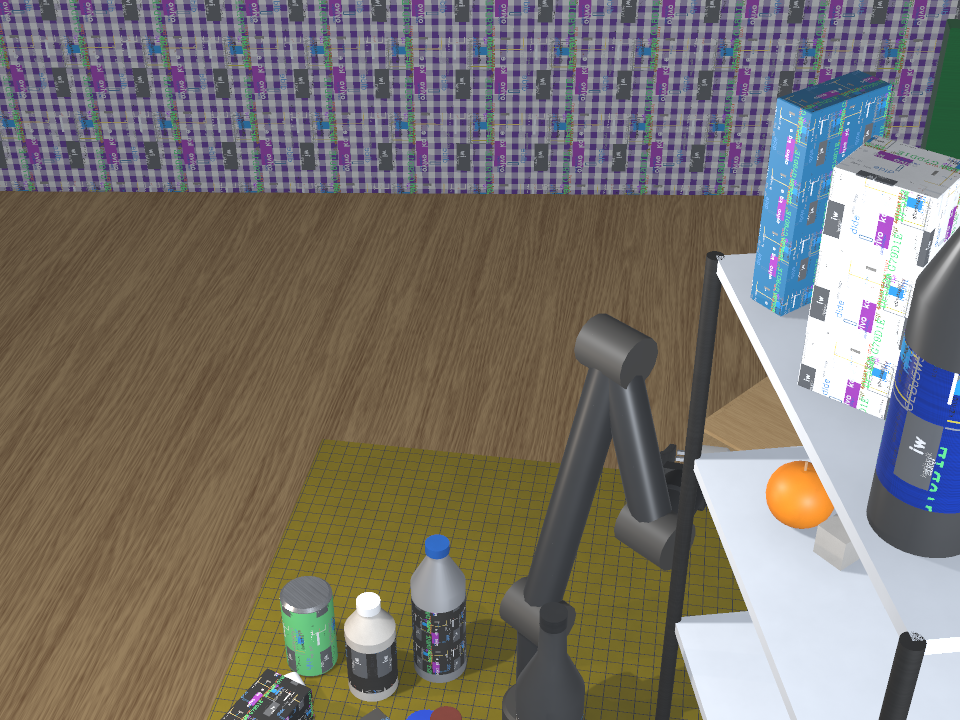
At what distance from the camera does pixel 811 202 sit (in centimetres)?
110.0

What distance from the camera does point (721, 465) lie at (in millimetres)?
1355

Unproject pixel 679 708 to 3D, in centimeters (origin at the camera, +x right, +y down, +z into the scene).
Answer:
(25.1, 43.8, 171.1)

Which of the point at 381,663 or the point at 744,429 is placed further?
the point at 744,429

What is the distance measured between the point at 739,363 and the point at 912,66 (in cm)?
127.3

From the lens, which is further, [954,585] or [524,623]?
[524,623]

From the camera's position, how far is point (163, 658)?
292.5 cm

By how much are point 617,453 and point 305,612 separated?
0.47 m

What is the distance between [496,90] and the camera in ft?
14.51

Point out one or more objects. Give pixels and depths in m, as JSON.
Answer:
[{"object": "block", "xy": [834, 543], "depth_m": 1.225}, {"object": "can", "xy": [309, 625], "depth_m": 1.696}]

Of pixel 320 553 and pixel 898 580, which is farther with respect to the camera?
pixel 320 553

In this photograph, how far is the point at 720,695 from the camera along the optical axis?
1.41m

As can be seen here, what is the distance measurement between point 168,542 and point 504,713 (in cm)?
173.7

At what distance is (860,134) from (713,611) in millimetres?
917

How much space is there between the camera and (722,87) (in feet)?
14.46

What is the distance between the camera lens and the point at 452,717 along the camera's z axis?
1599 millimetres

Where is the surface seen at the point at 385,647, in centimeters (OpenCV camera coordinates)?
(-11.6, 35.4, 167.4)

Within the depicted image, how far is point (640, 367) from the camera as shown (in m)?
1.45
